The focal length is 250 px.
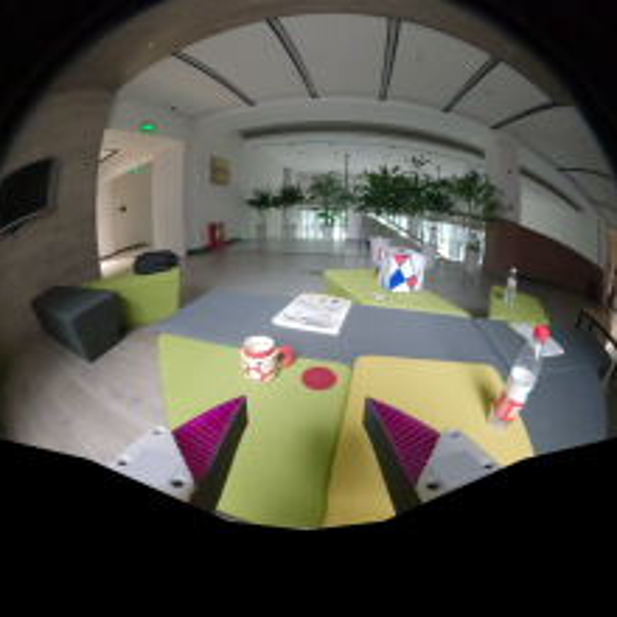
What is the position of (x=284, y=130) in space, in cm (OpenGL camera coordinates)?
(-58.8, 448.5, -495.4)

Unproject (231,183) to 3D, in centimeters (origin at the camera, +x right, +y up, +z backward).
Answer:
(-192.2, 312.4, -535.9)

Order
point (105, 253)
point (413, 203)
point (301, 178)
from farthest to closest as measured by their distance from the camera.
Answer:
1. point (301, 178)
2. point (105, 253)
3. point (413, 203)

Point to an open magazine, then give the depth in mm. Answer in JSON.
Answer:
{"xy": [312, 312], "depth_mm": 974}

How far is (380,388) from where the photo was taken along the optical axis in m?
0.521

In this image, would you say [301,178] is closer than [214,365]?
No

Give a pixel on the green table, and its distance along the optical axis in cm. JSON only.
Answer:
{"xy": [301, 444], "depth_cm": 41.1}

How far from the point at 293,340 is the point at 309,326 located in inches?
3.67

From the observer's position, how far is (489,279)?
3.569 metres

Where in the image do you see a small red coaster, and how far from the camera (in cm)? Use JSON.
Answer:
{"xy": [318, 377], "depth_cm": 60.7}

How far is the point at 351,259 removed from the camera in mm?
4353

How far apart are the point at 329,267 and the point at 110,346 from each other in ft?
9.984

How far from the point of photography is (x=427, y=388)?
0.504m

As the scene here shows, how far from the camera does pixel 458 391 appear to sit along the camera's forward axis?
0.477m

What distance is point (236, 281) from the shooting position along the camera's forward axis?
2.839 m

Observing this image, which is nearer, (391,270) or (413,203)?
(391,270)

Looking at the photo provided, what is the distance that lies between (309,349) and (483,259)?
5.196 meters

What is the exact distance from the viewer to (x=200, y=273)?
10.595ft

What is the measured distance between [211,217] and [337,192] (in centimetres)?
327.5

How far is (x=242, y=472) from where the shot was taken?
1.120 feet
